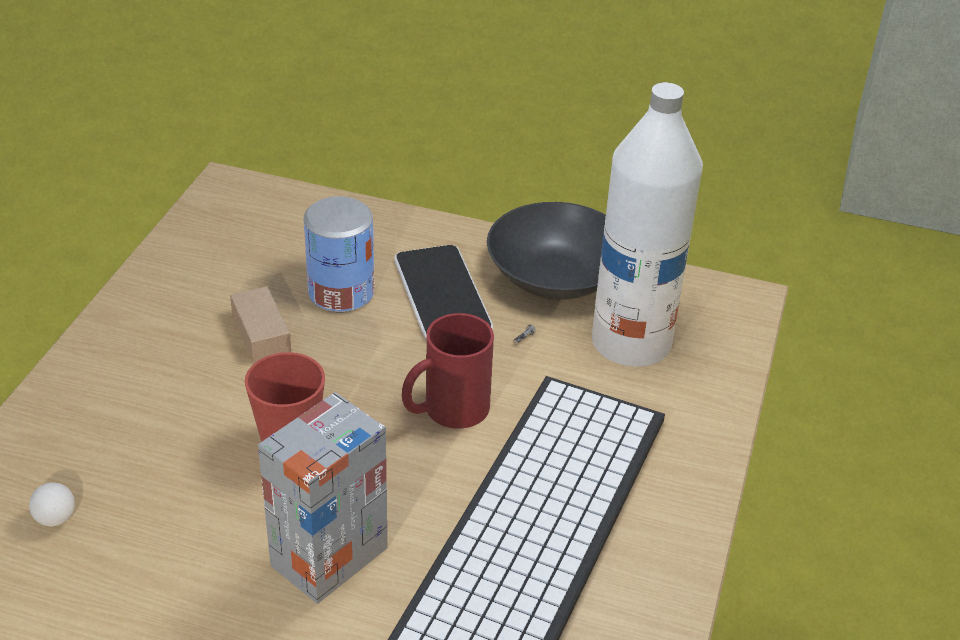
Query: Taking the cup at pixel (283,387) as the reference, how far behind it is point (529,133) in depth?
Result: Point (529,133) sits 6.9 feet further back.
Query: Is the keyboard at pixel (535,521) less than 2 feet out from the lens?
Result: No.
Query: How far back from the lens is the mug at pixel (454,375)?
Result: It's about 4.2 feet away.
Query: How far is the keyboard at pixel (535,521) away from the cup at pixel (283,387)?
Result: 0.9 feet or so.
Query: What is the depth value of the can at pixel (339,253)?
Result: Maybe 4.6 feet.
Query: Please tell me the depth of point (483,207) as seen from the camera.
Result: 10.4 feet or so.
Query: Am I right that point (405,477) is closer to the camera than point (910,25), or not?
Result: Yes.
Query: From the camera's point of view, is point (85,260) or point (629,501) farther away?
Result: Point (85,260).
